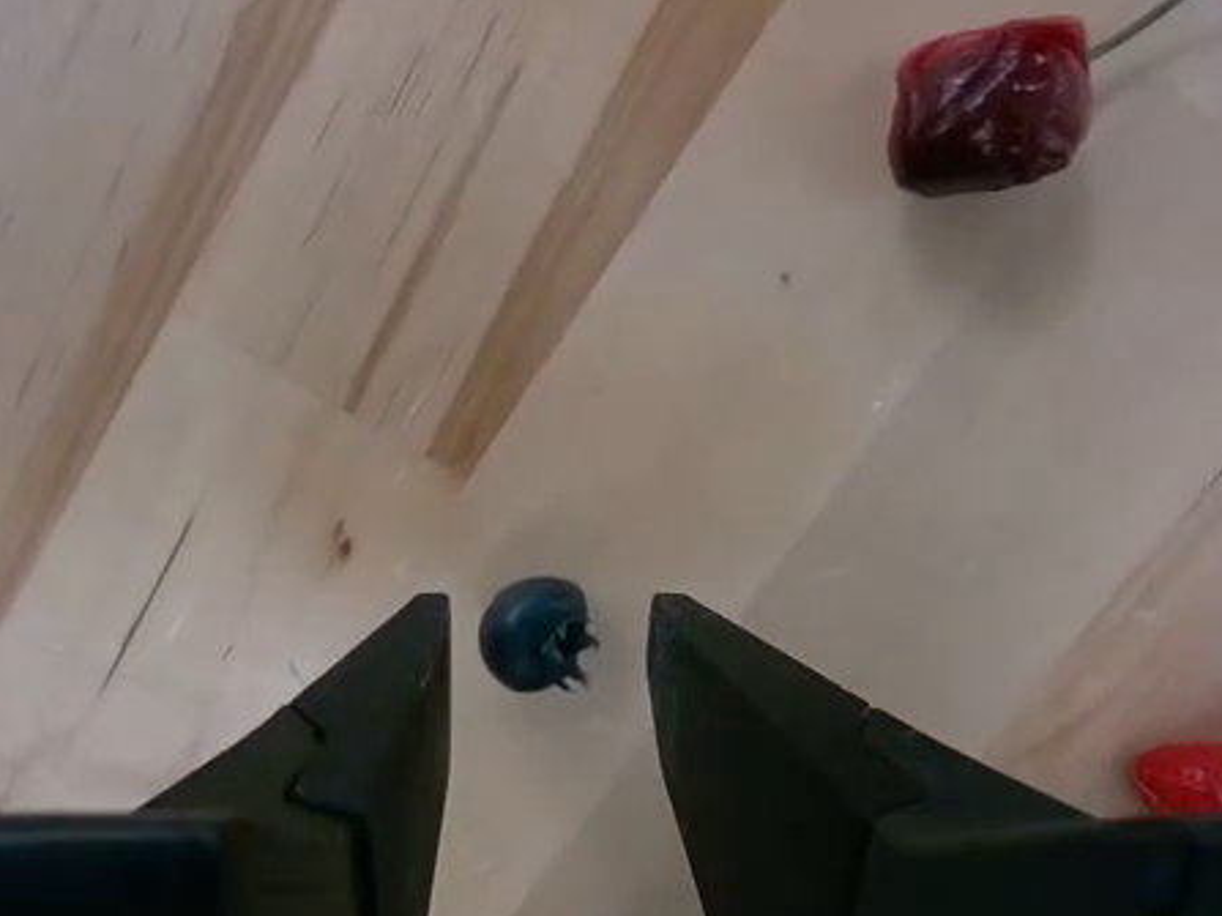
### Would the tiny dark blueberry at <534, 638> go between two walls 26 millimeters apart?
Yes

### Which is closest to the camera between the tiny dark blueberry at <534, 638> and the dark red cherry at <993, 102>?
That's the dark red cherry.

